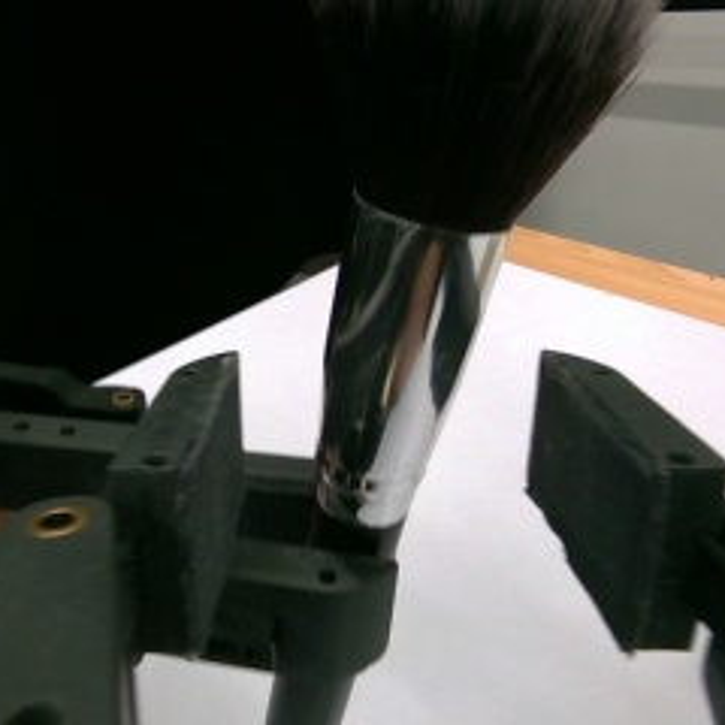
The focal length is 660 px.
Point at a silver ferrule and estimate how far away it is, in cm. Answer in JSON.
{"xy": [418, 270], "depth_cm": 8.1}
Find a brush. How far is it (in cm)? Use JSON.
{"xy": [478, 83], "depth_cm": 5.4}
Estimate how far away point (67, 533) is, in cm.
6.5
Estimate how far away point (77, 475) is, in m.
0.14
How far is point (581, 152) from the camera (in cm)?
156.0
